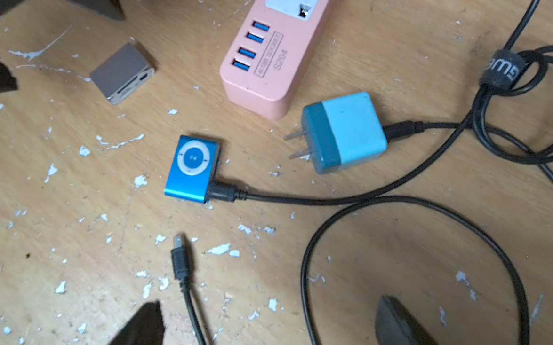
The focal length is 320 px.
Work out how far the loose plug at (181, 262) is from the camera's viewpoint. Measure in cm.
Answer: Around 20.3cm.
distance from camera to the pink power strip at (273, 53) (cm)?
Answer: I'd say 20.6cm.
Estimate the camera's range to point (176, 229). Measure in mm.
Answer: It's roughly 215mm from the lens.
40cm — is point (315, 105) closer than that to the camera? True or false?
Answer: True.
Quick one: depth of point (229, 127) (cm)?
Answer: It's 22.9cm away.
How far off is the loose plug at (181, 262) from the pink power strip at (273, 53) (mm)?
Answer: 140mm or so.
